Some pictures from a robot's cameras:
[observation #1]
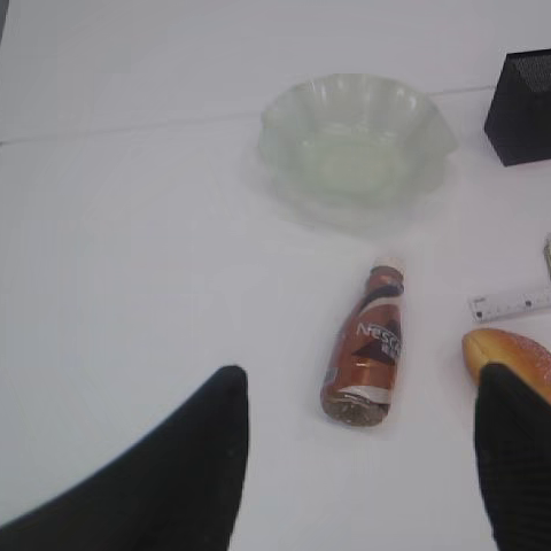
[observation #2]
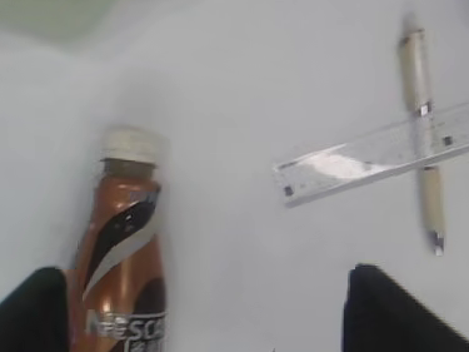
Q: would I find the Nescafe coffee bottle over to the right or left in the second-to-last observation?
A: right
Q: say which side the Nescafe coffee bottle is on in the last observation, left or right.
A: left
